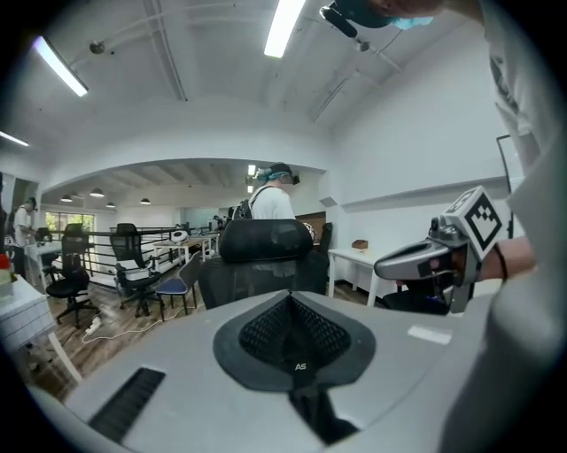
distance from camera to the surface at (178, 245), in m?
2.222 meters

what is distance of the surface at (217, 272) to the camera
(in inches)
17.2 inches

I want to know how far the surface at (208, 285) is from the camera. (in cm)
41.0 centimeters

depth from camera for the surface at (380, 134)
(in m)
1.349 meters

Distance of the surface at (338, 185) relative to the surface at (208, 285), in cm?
244.7 centimeters

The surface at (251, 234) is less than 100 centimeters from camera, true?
yes

